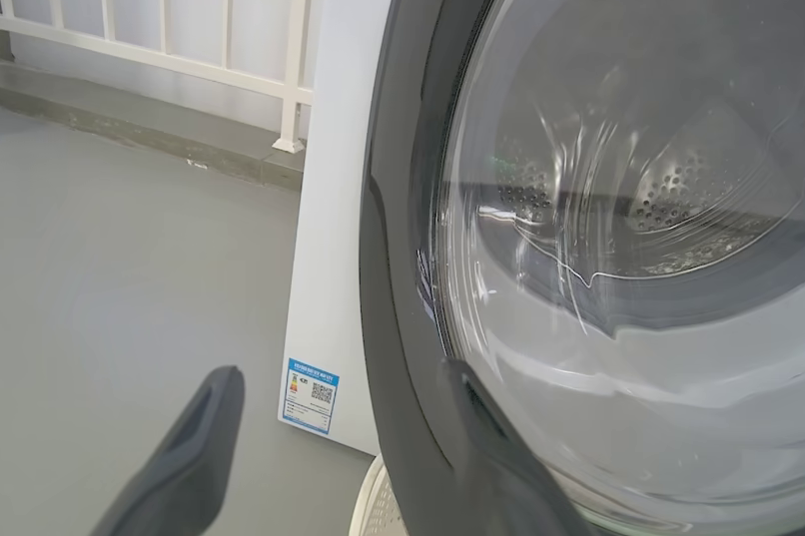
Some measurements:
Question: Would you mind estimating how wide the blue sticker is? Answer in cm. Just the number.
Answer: 6.5

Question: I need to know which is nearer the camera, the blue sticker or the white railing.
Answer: blue sticker

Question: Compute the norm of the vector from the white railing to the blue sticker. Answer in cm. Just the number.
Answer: 105.8

